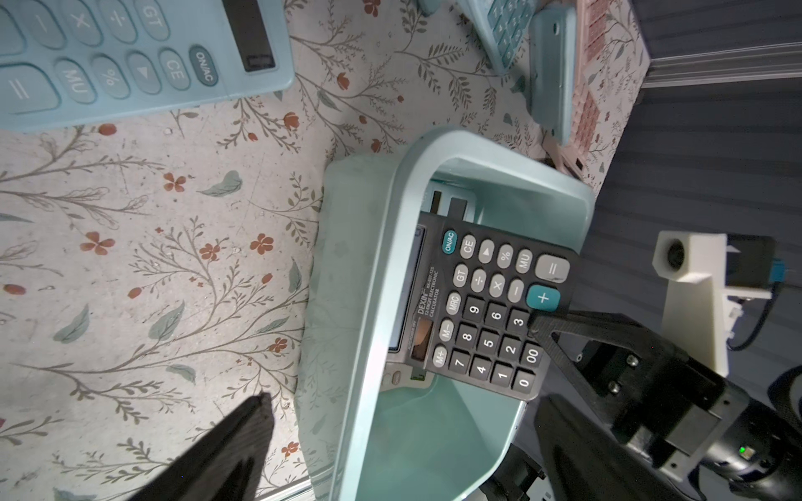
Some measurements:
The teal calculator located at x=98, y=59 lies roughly 20.7 cm from the fingertips.
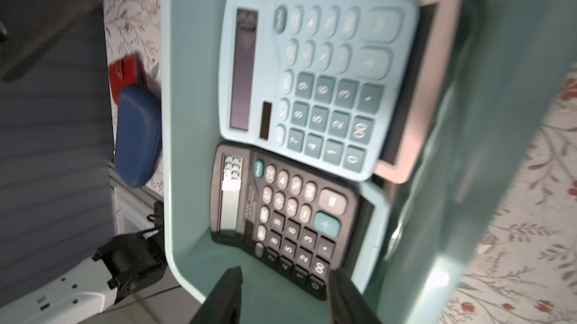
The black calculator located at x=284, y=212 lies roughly 12.0 cm from the fingertips.
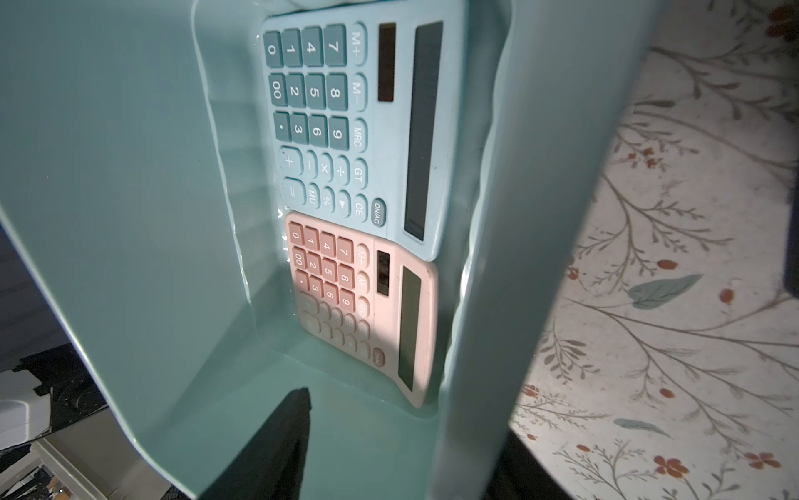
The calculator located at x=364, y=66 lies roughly 16.1 cm from the fingertips.
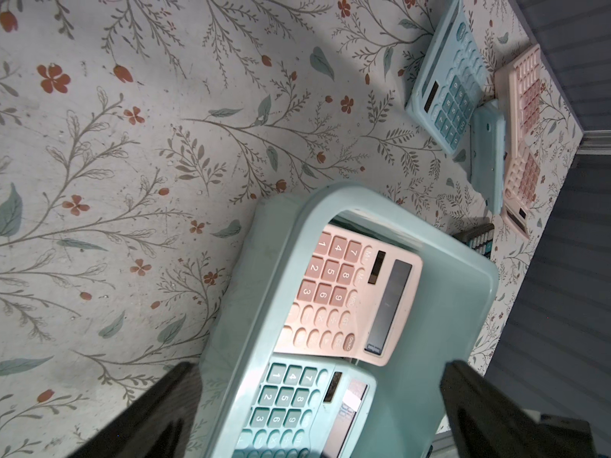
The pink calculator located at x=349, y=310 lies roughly 16.3 cm from the fingertips.
